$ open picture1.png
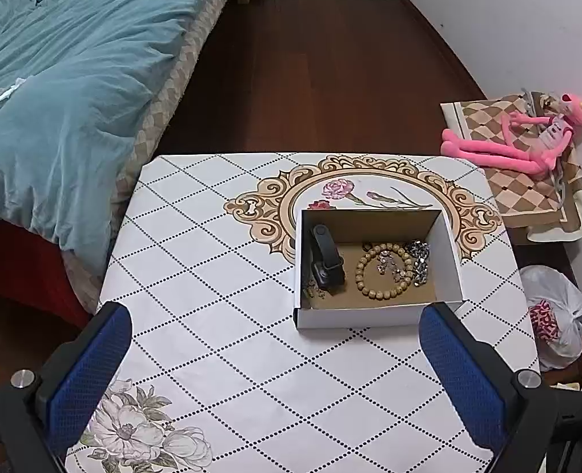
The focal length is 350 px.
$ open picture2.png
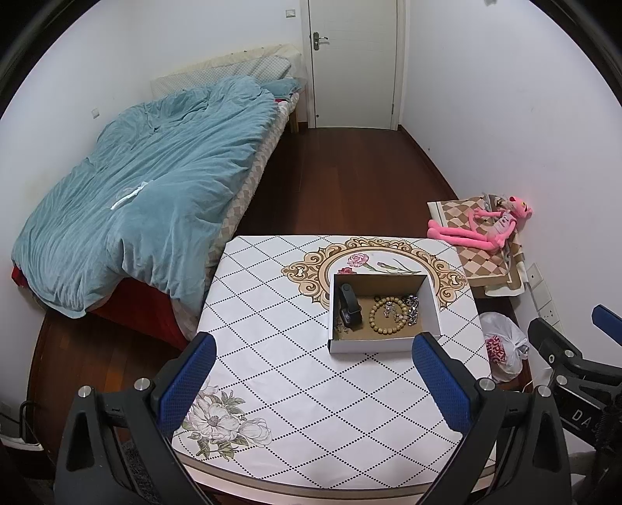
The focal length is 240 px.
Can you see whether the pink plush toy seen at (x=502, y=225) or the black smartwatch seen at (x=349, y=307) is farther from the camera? The pink plush toy.
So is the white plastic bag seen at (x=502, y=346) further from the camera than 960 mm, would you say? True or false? False.
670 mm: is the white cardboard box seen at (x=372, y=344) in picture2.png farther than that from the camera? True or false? False.
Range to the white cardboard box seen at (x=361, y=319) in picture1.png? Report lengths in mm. 366 mm.
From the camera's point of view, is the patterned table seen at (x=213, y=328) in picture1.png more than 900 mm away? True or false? False.
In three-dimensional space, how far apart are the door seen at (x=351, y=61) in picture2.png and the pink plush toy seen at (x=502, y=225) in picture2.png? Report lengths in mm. 1952 mm.
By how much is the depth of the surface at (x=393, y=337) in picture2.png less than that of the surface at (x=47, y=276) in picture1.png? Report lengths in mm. 100 mm.
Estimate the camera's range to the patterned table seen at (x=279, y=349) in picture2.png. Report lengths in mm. 397 mm.
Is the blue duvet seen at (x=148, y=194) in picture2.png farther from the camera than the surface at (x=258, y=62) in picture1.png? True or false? False.
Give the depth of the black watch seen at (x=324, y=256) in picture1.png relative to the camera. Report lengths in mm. 392 mm.
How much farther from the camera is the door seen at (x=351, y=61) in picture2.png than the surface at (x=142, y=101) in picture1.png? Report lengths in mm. 1035 mm.
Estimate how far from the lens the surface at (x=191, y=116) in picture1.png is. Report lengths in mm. 1282 mm.
